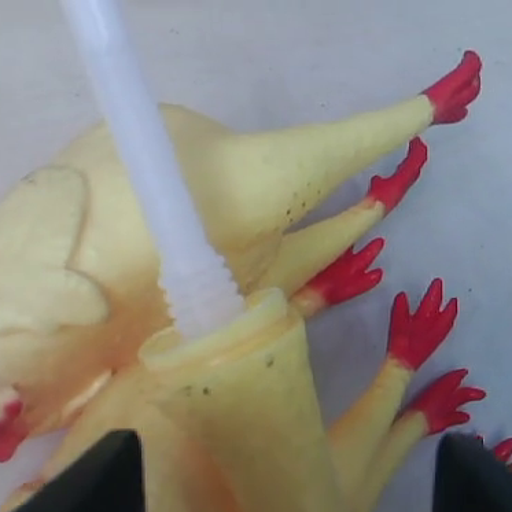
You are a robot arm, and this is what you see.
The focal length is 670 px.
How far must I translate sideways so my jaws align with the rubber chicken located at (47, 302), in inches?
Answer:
Left 2.4 in
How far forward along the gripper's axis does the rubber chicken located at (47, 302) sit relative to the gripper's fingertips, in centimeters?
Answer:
5.5 cm
